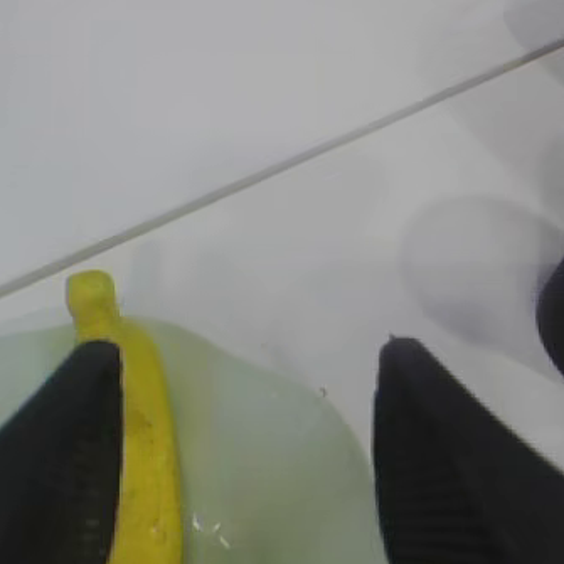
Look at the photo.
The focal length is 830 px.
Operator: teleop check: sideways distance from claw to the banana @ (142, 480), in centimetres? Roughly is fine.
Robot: Best guess: 3 cm left.
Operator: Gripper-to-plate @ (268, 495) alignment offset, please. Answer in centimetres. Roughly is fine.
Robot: The move is 1 cm right and 14 cm down.
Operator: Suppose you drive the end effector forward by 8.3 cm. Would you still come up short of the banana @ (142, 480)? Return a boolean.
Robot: True
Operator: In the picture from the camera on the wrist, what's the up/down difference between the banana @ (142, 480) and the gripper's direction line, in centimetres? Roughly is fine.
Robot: You need 12 cm down.
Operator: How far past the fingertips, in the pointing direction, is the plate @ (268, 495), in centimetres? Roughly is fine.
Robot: 13 cm along the approach axis.
